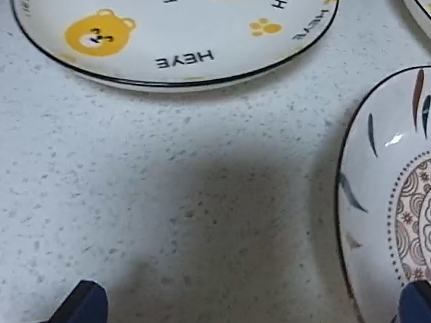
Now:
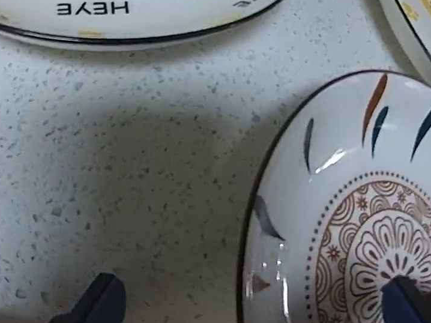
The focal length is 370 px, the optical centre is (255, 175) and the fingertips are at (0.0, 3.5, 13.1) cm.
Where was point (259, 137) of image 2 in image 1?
[333, 137]
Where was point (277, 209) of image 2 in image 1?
[357, 188]
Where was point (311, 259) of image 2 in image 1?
[390, 225]
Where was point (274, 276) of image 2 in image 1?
[363, 239]
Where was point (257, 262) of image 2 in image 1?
[349, 228]
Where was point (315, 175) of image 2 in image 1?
[382, 158]
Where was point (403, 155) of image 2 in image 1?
out of view
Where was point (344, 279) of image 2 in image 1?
[419, 238]
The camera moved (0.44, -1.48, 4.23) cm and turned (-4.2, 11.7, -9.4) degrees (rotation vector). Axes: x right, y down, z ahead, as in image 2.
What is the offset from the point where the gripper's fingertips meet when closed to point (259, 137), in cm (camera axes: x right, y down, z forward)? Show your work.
Match in image 1: (333, 137)
Lens distortion: small
Without the rotation = (333, 137) rotated by (4.2, -11.7, 9.4) degrees = (264, 118)
Parallax in y = 118 - 137 = -19 px
Pixels from centre = 118 - 175 = -57 px
Depth = (focal length * move down - pixels from centre * move ahead) / parallax = (370 * (-1.48) - (-57) * 4.23) / (-19) = (-547.6 - (-241.11)) / (-19) = -306.49 / (-19) = 16.1 cm
Right of the camera = (x - centre x) * depth / focal length = (259 - 255) * 16.1 / 370 = 0.2 cm
Down from the camera = (y - centre y) * depth / focal length = (137 - 175) * 16.1 / 370 = -1.7 cm
From the fingertips = (right, down, depth) - fingertips = (0.2, -1.7, 16.1) - (0.0, 3.5, 13.1) = (0.2, -5.2, 3.0) cm
Would closing now pinch that exact spot? no
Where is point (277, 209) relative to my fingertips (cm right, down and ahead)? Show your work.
Match in image 1: (357, 188)
Lens distortion: small
Without the rotation = (357, 188) rotated by (4.2, -11.7, 9.4) degrees = (278, 171)
Parallax in y = 171 - 209 = -38 px
Pixels from centre = 171 - 175 = -4 px
Depth = (focal length * move down - pixels from centre * move ahead) / parallax = (370 * (-1.48) - (-4) * 4.23) / (-38) = (-547.6 - (-16.92)) / (-38) = -530.68 / (-38) = 14.0 cm
Right of the camera = (x - centre x) * depth / focal length = (277 - 255) * 14.0 / 370 = 0.8 cm
Down from the camera = (y - centre y) * depth / focal length = (209 - 175) * 14.0 / 370 = 1.3 cm
From the fingertips = (right, down, depth) - fingertips = (0.8, 1.3, 14.0) - (0.0, 3.5, 13.1) = (0.8, -2.2, 0.9) cm
Would closing now pinch that exact spot? no
